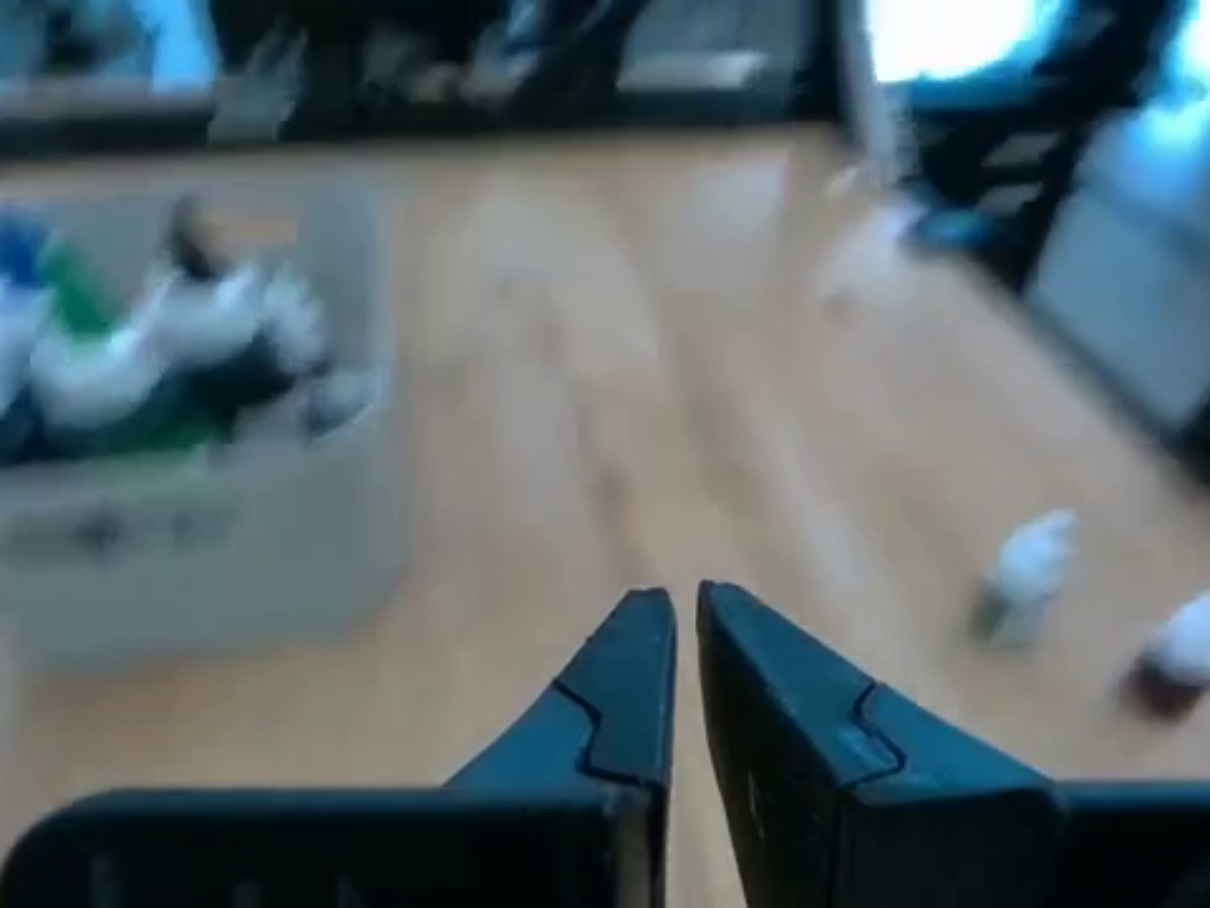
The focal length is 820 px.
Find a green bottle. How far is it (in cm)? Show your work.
Pixel: (109, 394)
Edge pixels: (42, 405), (145, 332)
Size in the image = √((145 - 42)² + (405 - 332)²) = 126 px
True size ≈ 3.3 cm
Depth = focal length × true size / size in the image = 820 × 3.3 / 126 = 21.5 cm
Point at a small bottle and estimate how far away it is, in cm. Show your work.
Pixel: (1034, 556)
Edge pixels: (999, 562), (1058, 590)
Size in the image = √((1058 - 999)² + (590 - 562)²) = 65 px
True size ≈ 2.0 cm
Depth = focal length × true size / size in the image = 820 × 2.0 / 65 = 25.2 cm
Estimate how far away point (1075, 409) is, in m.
0.37
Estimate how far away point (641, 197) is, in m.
0.54
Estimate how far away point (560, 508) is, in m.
0.32
